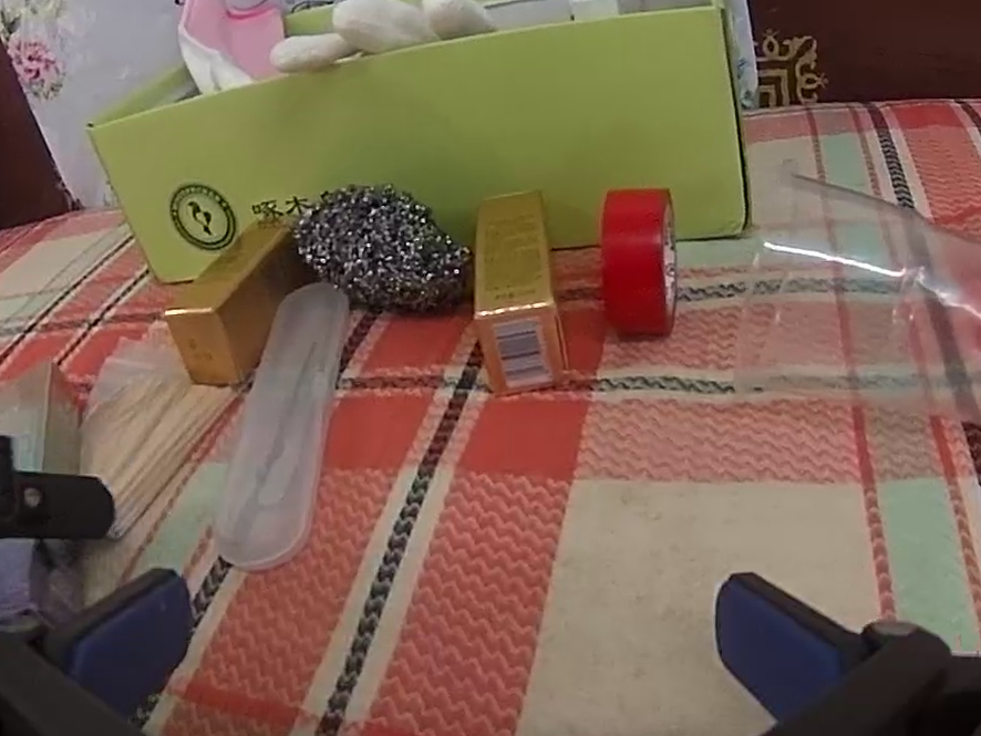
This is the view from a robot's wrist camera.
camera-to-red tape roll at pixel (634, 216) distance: 0.242 m
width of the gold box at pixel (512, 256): 0.023 m
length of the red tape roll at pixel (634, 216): 0.046 m
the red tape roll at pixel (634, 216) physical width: 0.022 m
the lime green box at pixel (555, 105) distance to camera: 0.280 m
